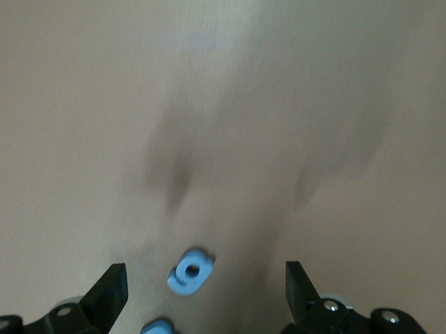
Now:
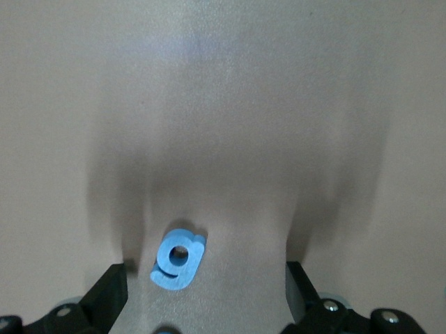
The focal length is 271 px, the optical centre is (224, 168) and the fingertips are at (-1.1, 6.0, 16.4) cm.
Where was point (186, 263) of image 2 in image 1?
[196, 277]
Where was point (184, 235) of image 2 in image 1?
[199, 256]
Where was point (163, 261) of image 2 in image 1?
[180, 273]
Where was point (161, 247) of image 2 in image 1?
[180, 263]
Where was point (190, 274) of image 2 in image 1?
[197, 284]
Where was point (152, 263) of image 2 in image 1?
[168, 271]
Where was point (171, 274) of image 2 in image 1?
[183, 283]
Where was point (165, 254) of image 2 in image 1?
[183, 268]
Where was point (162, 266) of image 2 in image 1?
[178, 276]
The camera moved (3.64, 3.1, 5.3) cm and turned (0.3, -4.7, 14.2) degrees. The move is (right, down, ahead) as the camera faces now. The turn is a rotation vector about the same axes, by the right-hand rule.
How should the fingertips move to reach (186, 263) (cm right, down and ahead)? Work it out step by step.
Same point in image 1: (196, 277)
Lens distortion: small
With the camera's turn undone = (196, 277) rotated by (-0.3, 4.7, -14.2) degrees = (246, 279)
Disparity in x = 246 - 186 = 60 px
Pixels from centre = 246 - 224 = 22 px
Depth = (focal length * move right - pixels from centre * move ahead) / disparity = (271 * 3.64 - 22 * 5.3) / 60 = (986.44 - 116.6) / 60 = 869.84 / 60 = 14.5 cm
Right of the camera = (x - centre x) * depth / focal length = (186 - 224) * 14.5 / 271 = -2.0 cm
Down from the camera = (y - centre y) * depth / focal length = (263 - 168) * 14.5 / 271 = 5.1 cm
From the fingertips = (right, down, depth) - fingertips = (-2.0, 5.1, 14.5) - (-1.1, 6.0, 16.4) = (-0.9, -0.9, -1.9) cm
Between the fingers? maybe
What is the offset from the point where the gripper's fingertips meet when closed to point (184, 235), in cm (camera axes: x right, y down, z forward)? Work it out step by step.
Same point in image 1: (199, 256)
Lens distortion: small
With the camera's turn undone = (199, 256) rotated by (-0.3, 4.7, -14.2) degrees = (244, 258)
Disparity in x = 244 - 184 = 60 px
Pixels from centre = 244 - 224 = 20 px
Depth = (focal length * move right - pixels from centre * move ahead) / disparity = (271 * 3.64 - 20 * 5.3) / 60 = (986.44 - 106) / 60 = 880.44 / 60 = 14.7 cm
Right of the camera = (x - centre x) * depth / focal length = (184 - 224) * 14.7 / 271 = -2.2 cm
Down from the camera = (y - centre y) * depth / focal length = (235 - 168) * 14.7 / 271 = 3.6 cm
From the fingertips = (right, down, depth) - fingertips = (-2.2, 3.6, 14.7) - (-1.1, 6.0, 16.4) = (-1.1, -2.4, -1.7) cm
Between the fingers? no
